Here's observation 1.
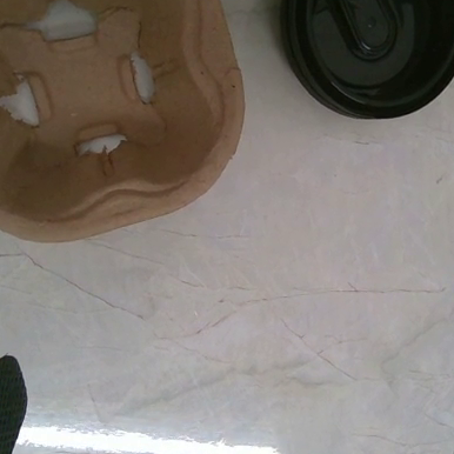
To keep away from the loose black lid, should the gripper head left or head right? left
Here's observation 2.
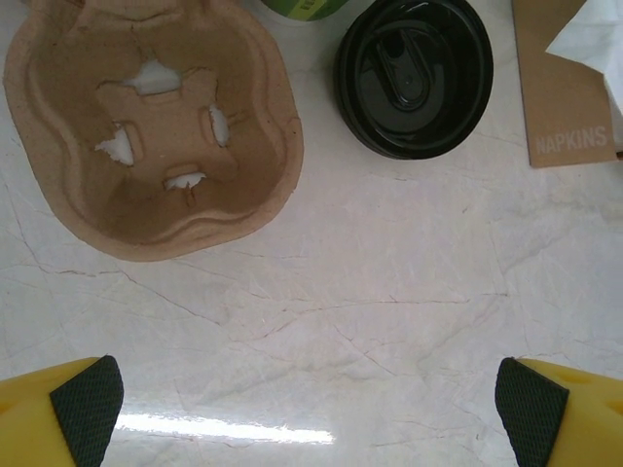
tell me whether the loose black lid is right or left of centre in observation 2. right
